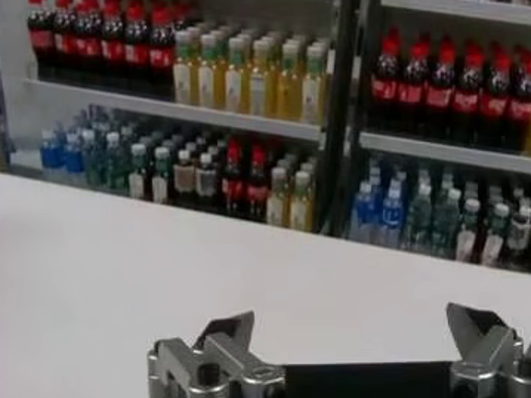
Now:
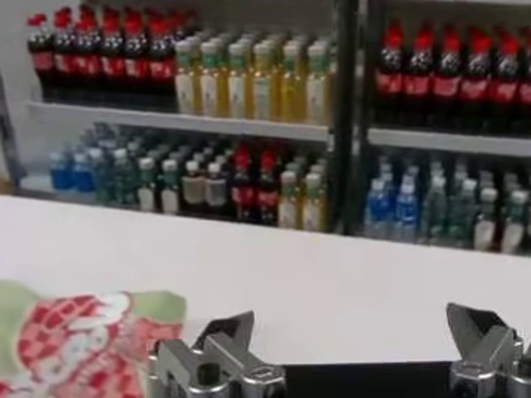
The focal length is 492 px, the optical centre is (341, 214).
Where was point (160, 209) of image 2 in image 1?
[149, 196]
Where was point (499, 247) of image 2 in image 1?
[479, 258]
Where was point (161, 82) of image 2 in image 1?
[160, 70]
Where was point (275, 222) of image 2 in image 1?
[263, 218]
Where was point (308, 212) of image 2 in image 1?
[295, 209]
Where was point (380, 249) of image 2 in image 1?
[367, 253]
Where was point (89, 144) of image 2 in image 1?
[82, 125]
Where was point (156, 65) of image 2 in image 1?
[155, 53]
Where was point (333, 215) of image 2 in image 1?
[320, 214]
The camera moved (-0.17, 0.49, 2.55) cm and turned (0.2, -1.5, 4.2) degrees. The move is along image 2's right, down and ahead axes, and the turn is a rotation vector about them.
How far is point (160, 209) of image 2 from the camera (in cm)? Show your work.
In image 1: (149, 196)
Lens distortion: small
Corrected for the turn = (149, 196) rotated by (-0.2, 1.5, -4.2) degrees = (163, 211)
Parallax in x = 163 − 160 = 3 px, too small to triangulate
Depth ≈ 150.3 cm
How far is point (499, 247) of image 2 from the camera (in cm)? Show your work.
In image 1: (479, 258)
Lens distortion: small
Corrected for the turn = (479, 258) rotated by (-0.2, 1.5, -4.2) degrees = (496, 249)
Parallax in x = 496 − 499 = -3 px, too small to triangulate
Depth ≈ 137.1 cm
